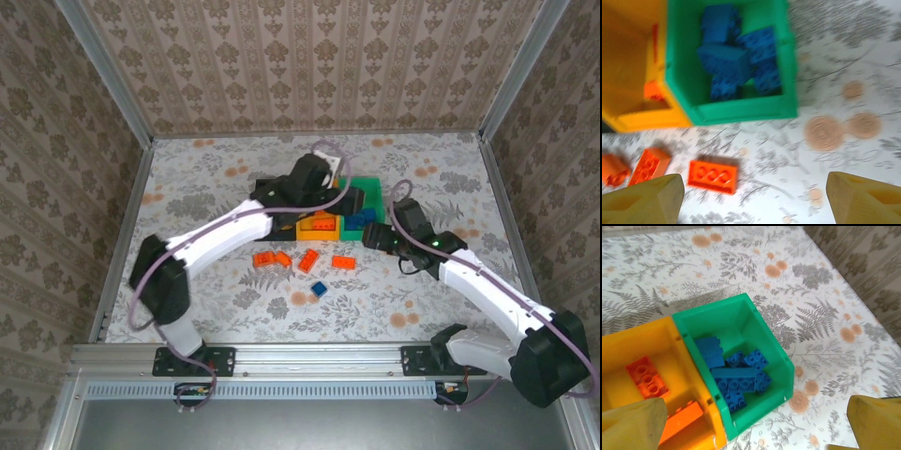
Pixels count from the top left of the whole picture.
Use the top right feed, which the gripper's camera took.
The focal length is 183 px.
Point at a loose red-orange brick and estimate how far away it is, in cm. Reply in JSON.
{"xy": [712, 176], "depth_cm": 22.2}
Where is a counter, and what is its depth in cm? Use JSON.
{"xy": [844, 61], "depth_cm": 20.1}
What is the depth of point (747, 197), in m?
0.21
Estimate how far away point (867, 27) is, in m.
0.20
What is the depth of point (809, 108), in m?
0.21
